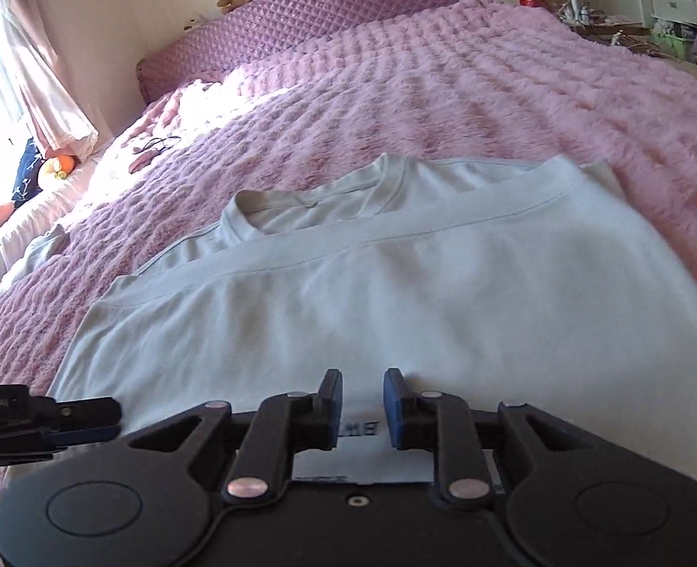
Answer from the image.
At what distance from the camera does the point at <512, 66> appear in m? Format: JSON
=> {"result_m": 0.579}
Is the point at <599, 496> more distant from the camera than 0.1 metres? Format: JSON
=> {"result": false}
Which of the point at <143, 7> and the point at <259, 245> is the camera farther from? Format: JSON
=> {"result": "point at <143, 7>"}
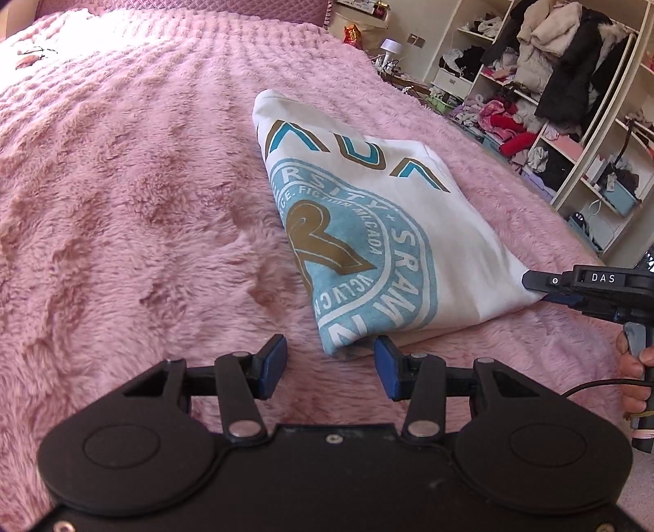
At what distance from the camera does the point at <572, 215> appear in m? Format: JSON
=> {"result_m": 1.642}
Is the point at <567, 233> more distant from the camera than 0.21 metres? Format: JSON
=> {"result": true}
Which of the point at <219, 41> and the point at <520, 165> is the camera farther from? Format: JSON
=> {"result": "point at <520, 165>"}
